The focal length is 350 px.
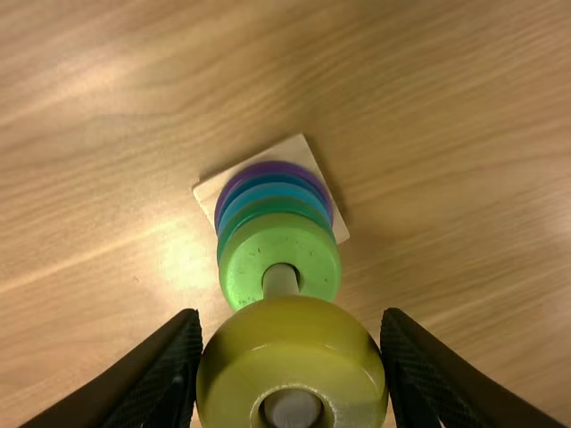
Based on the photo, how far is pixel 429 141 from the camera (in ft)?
0.855

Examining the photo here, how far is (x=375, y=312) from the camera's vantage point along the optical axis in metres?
0.291

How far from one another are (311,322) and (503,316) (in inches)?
11.46

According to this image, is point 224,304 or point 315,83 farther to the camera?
point 224,304

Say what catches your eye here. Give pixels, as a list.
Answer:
- yellow ring (290, 349)
- light green ring (254, 259)

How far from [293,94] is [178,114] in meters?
0.081

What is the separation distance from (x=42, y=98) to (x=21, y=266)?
12.5cm

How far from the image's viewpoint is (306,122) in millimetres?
251

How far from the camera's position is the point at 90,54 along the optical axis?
0.755 ft

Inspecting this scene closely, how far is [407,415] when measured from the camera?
0.212ft

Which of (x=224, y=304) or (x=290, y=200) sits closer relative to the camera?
(x=290, y=200)

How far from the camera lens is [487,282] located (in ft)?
0.959

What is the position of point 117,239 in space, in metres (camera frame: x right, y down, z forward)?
(-0.129, 0.020, 0.261)

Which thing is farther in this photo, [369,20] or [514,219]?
[514,219]

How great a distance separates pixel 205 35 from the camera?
23.3 centimetres

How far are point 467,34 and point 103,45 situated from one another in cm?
25.1

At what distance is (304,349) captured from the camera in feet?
0.258

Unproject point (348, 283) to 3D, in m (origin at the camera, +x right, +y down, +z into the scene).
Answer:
(0.048, 0.057, 0.283)
